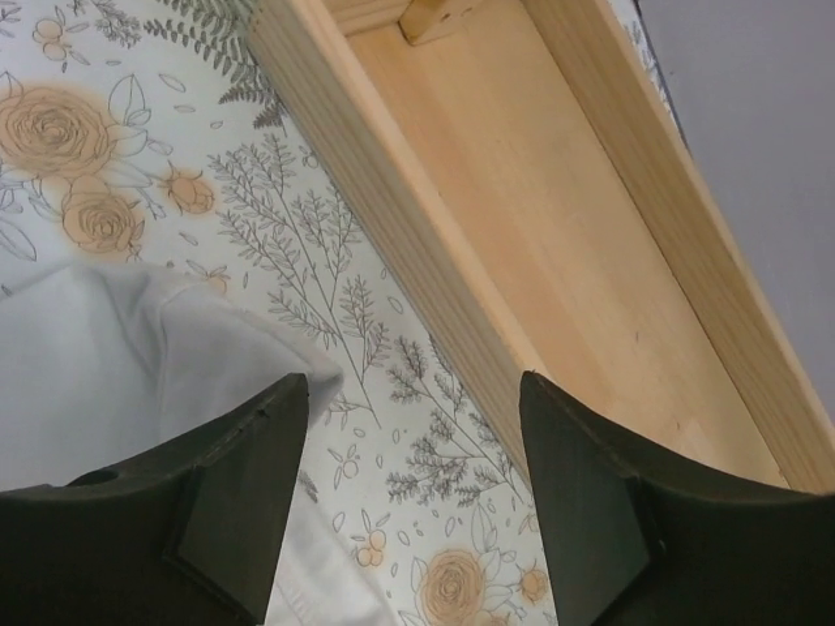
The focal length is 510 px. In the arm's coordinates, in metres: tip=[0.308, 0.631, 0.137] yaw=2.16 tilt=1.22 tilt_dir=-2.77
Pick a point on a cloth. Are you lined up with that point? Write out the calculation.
Cloth: at (123, 357)
Going straight down, the gripper lands at: (298, 416)
Gap right in the picture ≈ -0.076 m
Gap up in the picture ≈ 0.020 m
Picture right, in the arm's axes = (cos(yaw), sin(yaw)) = (cos(2.16), sin(2.16)) = (-0.556, 0.831)
Picture up, in the arm's axes = (-sin(yaw), cos(yaw)) = (-0.831, -0.556)
Move = gap right × picture right + gap up × picture up = -0.076 × (-0.556, 0.831) + 0.020 × (-0.831, -0.556) = (0.026, -0.074) m
Target = tip + move = (0.308, 0.631) + (0.026, -0.074) = (0.334, 0.557) m
Distance to move = √(0.026² + (-0.074)²) = 0.078 m
Lined up (within 0.02 m)? 0.078 ≥ 0.02, so no
